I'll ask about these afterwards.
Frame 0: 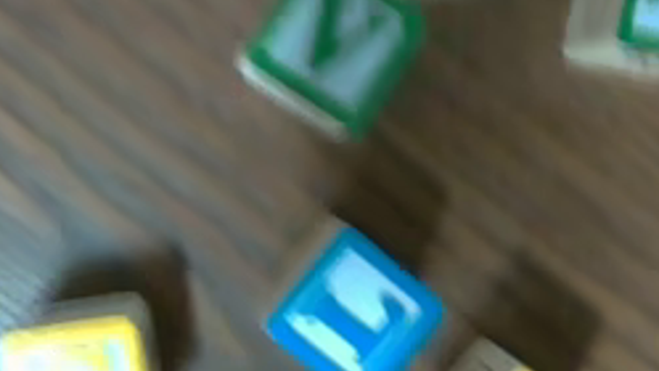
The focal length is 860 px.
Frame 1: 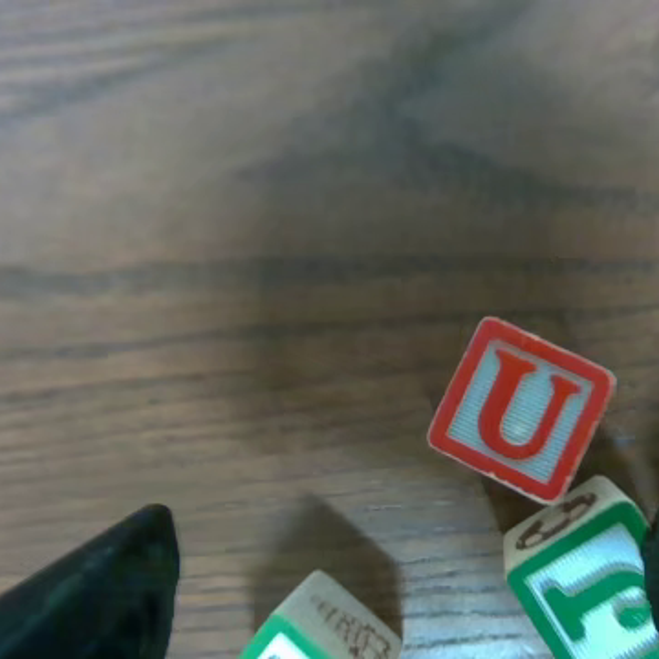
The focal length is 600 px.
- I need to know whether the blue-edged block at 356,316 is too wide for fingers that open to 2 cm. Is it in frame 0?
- yes
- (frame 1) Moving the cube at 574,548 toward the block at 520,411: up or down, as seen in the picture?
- up
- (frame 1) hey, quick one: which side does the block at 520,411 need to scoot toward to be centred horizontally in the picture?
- left
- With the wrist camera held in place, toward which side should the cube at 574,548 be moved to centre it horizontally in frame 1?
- left
